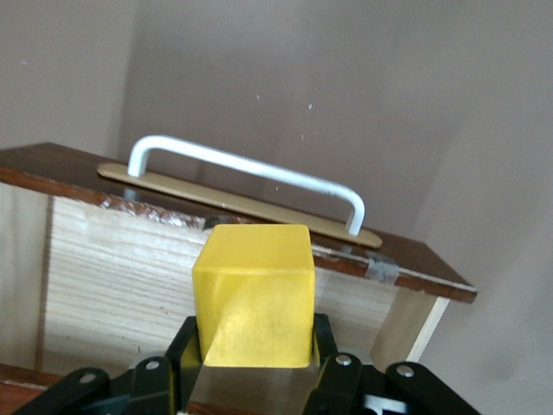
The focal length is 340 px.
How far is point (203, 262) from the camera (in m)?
0.135
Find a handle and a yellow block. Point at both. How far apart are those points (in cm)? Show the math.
Handle: pixel (248, 165), depth ≈ 22.6 cm
Yellow block: pixel (252, 294), depth ≈ 13.3 cm
Offset in the image plane ≈ 6.4 cm
Depth offset = 22.6 − 13.3 = 9.3 cm
Distance = √(offset in the image plane² + depth offset²) = √(6.4² + 9.3²) = 11.3 cm
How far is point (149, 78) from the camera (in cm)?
34.1
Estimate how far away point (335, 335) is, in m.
0.309
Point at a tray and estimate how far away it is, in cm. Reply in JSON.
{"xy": [112, 285], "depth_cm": 28.8}
